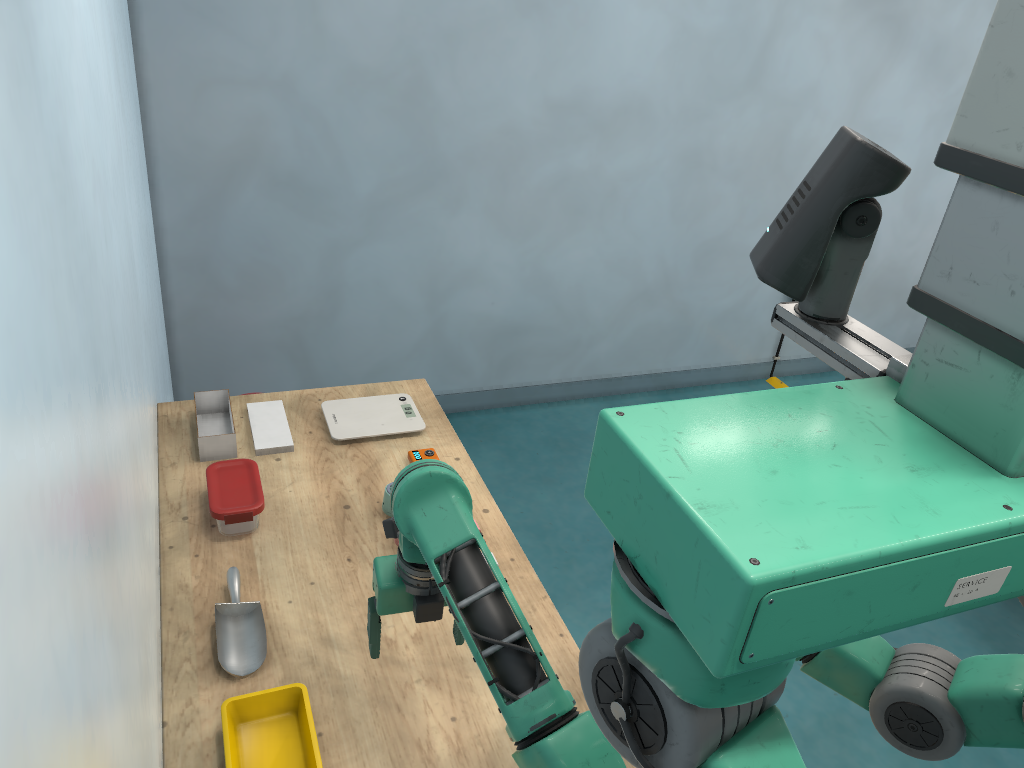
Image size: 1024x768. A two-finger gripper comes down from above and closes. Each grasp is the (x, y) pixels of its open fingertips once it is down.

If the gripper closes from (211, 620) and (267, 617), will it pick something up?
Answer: Yes

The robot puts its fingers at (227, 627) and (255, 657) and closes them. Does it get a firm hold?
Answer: No

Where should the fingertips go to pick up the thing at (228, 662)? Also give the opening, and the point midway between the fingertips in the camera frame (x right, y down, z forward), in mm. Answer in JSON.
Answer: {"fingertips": [[210, 629], [268, 618]], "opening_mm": 90, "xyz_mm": [-446, 393, 1301]}

